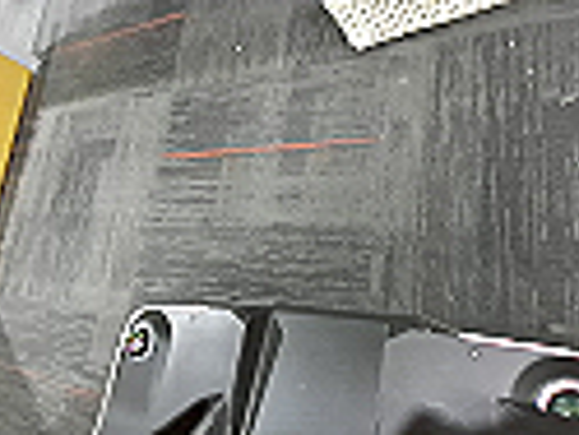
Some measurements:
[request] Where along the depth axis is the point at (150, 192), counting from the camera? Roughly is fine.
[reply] About 108 cm from the camera.
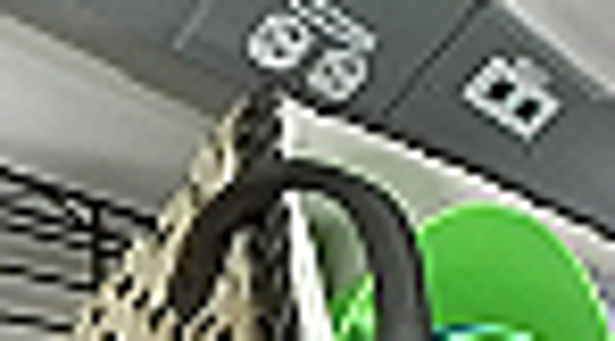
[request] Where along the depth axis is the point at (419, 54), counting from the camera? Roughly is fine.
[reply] About 44 cm from the camera.
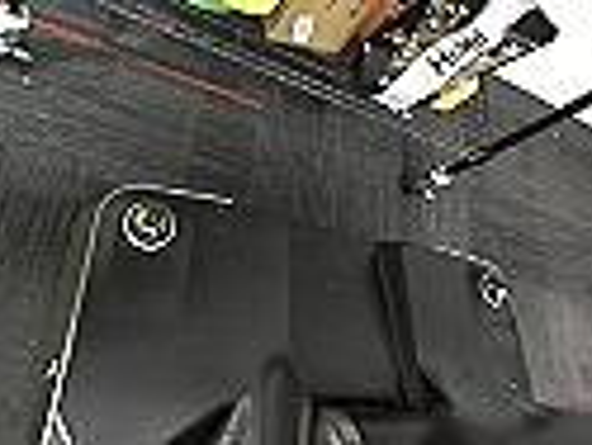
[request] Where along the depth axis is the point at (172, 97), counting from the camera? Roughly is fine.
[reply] About 84 cm from the camera.
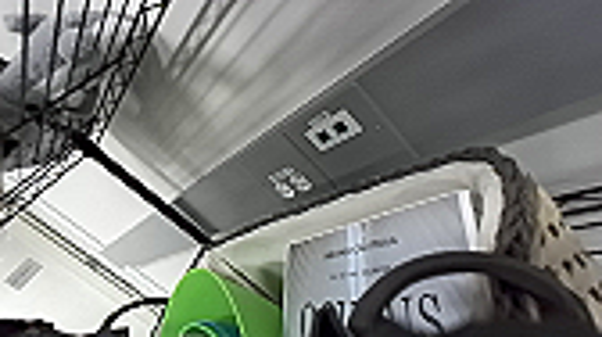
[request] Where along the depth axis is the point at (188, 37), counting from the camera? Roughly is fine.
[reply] About 43 cm from the camera.
